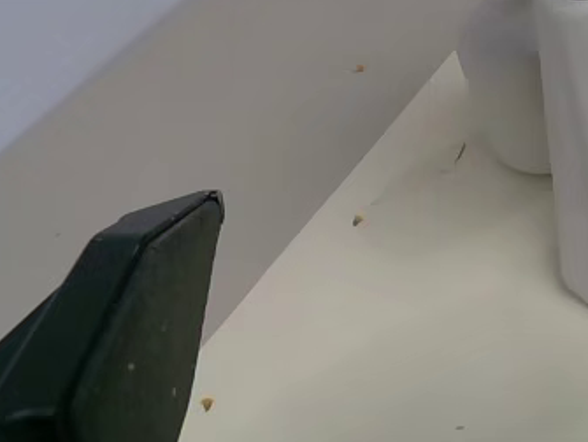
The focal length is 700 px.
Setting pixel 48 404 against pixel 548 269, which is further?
pixel 548 269

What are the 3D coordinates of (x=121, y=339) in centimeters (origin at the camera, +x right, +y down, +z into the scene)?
(-1.7, 1.1, 7.1)

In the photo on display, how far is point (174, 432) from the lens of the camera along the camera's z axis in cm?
8.7

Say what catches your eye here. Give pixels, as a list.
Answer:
- short round vase [506, 78]

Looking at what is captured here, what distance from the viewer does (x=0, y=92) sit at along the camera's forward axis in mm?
684

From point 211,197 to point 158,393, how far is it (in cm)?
3.3

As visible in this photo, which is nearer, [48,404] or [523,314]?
[48,404]

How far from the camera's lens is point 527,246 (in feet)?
0.989

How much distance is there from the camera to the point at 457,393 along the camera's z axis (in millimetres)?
271

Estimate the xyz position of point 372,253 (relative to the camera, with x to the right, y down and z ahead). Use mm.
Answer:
(40, 16, 344)

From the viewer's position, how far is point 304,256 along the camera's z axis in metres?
0.366

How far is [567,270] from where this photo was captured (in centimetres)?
25.8

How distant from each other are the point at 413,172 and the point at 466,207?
46 mm

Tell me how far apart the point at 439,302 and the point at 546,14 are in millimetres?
148

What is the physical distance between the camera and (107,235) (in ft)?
0.271

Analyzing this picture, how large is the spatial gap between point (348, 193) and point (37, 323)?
31.9cm

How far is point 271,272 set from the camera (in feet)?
1.214
